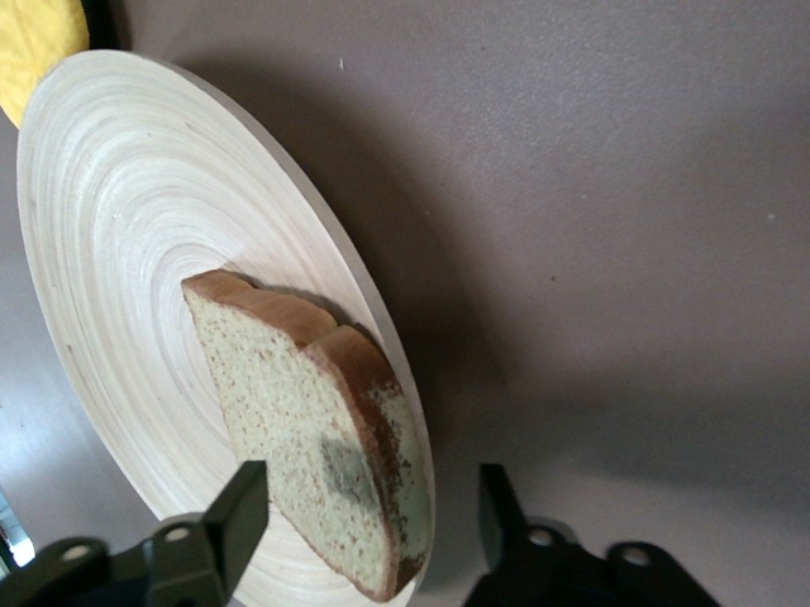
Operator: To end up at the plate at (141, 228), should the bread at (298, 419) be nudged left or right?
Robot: Left
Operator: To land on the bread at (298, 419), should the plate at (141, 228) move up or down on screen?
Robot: Down
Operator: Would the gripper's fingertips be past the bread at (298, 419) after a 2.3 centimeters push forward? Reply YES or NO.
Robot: YES
